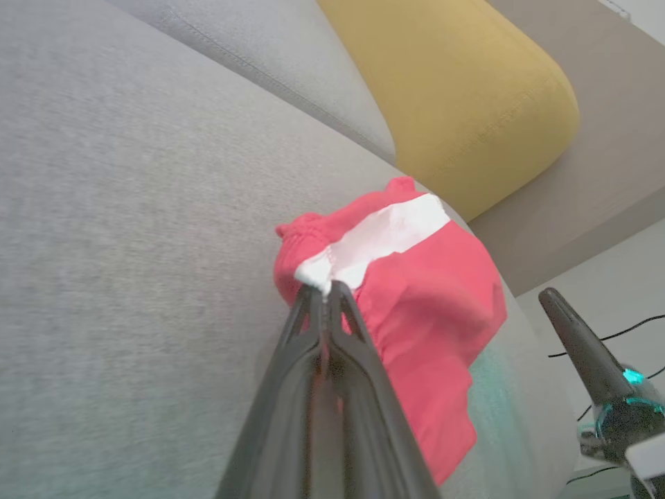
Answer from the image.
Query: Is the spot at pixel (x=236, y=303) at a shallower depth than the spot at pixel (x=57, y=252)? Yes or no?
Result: no
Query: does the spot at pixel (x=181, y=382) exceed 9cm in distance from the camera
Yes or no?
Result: yes
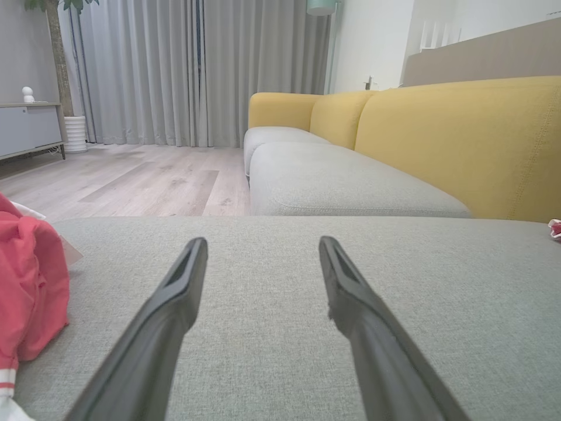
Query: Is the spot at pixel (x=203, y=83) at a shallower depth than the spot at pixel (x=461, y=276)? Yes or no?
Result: no
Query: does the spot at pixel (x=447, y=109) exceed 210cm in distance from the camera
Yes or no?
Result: no
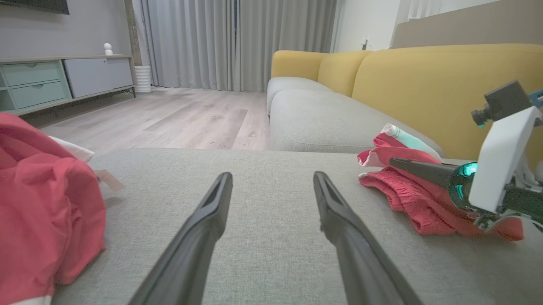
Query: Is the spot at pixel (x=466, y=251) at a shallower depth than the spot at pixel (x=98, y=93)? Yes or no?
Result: yes
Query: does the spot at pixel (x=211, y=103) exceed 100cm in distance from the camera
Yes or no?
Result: yes
